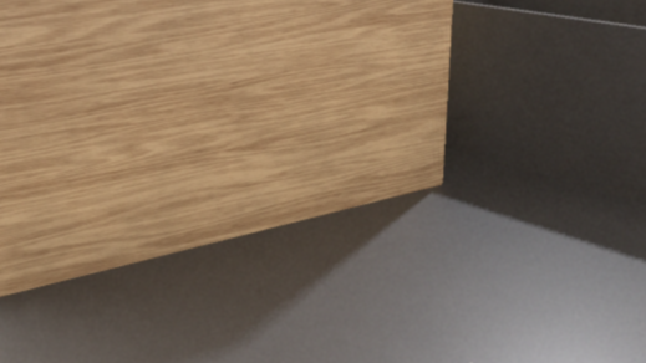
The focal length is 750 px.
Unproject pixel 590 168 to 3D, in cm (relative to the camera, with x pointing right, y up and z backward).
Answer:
(27.2, 1.4, -77.0)

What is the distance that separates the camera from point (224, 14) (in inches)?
23.75

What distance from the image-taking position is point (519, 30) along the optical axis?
76.9 centimetres

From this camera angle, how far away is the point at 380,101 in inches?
27.94

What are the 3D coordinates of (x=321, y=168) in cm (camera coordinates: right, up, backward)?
(-0.1, 1.2, -70.6)

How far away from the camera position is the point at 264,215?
0.695 m

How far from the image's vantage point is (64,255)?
0.616 metres

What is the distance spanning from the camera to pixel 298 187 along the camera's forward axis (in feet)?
2.301

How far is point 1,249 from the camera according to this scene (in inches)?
23.18

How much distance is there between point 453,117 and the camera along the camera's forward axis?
85.7 cm

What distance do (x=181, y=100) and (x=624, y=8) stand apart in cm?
61.1

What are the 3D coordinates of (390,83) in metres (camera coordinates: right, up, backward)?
(0.063, 0.092, -0.708)

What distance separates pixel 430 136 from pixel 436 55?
0.273 feet

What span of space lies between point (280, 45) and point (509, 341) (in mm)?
300

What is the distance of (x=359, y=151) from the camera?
2.361 feet
